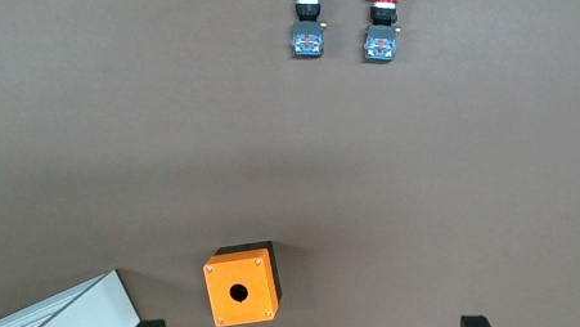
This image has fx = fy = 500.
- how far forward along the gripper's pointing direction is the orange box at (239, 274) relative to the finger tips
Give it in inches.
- 16.0 inches.
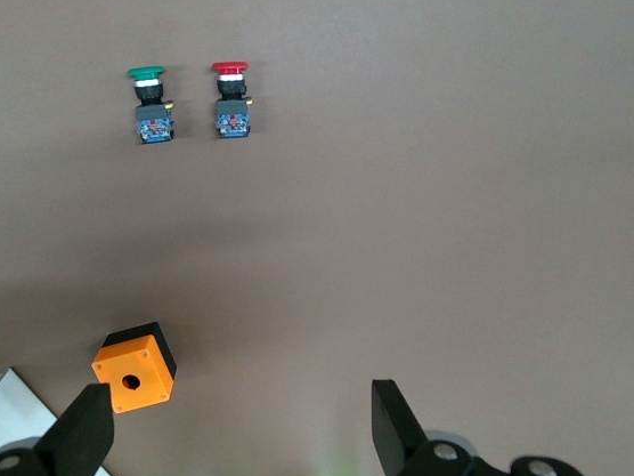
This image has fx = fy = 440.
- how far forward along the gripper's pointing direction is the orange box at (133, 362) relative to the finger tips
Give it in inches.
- 13.8 inches.
